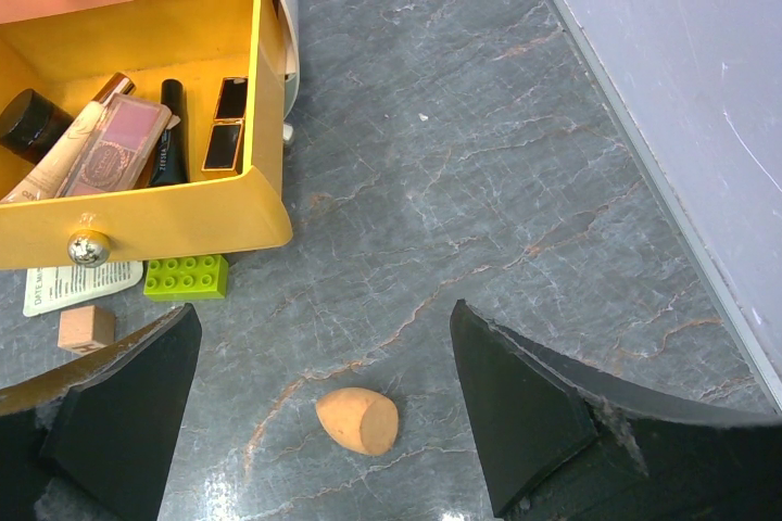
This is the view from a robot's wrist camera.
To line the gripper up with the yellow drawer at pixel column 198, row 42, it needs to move 95 mm to the left.
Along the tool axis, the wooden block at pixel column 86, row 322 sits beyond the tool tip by 112 mm.
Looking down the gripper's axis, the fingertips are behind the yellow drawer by 260 mm.
